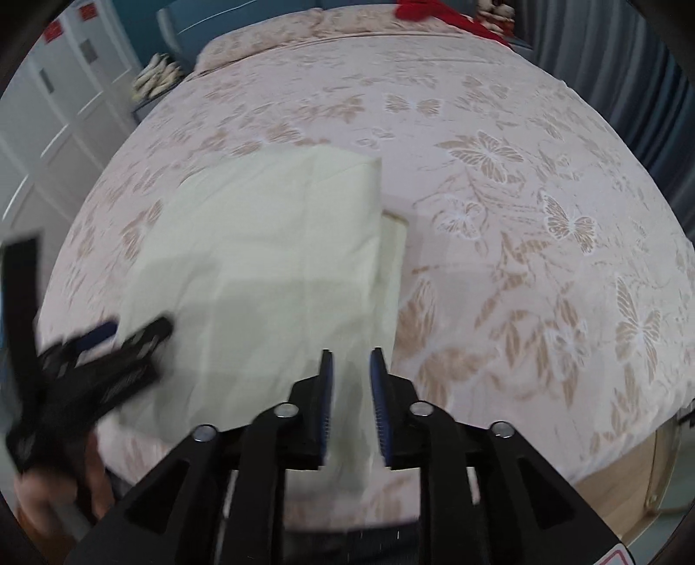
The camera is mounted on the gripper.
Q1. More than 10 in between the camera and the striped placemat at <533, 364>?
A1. no striped placemat visible

